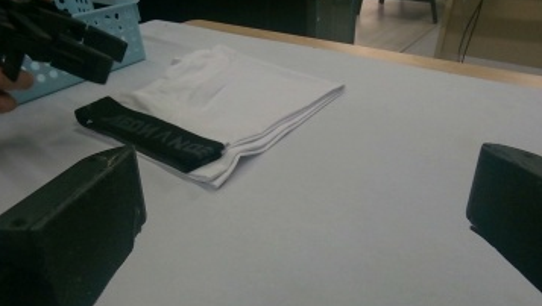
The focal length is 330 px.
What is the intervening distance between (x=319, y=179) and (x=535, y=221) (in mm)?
192

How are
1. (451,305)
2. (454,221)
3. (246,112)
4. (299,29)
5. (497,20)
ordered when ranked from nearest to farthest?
(451,305) < (454,221) < (246,112) < (497,20) < (299,29)

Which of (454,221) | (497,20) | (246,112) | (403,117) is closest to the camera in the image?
(454,221)

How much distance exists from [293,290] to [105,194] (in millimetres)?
138

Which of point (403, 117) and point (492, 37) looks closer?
point (403, 117)

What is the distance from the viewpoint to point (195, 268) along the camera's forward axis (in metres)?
0.200

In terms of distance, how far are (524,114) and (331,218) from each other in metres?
0.245

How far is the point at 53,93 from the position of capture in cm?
43.5

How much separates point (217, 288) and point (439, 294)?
122 millimetres

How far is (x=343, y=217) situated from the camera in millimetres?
225

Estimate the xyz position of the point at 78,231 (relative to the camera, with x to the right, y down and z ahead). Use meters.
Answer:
(-0.037, 0.015, 0.064)

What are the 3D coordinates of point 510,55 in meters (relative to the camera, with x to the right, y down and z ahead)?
(0.967, -0.395, 1.298)

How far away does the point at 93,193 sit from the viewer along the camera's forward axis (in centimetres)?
6.9

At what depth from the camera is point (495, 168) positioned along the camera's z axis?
79 mm

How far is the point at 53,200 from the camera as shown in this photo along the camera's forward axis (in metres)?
0.062

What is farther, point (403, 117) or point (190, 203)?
point (403, 117)

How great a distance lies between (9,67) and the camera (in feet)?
0.844

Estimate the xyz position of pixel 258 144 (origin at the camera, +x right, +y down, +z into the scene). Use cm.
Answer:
(-1.1, -0.7, 30.0)

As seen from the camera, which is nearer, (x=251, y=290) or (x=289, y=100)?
(x=251, y=290)

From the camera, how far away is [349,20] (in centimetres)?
206.5

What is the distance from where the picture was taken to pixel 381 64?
17.76 inches

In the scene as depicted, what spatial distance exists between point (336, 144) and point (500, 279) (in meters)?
0.160

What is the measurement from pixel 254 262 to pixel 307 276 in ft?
0.110
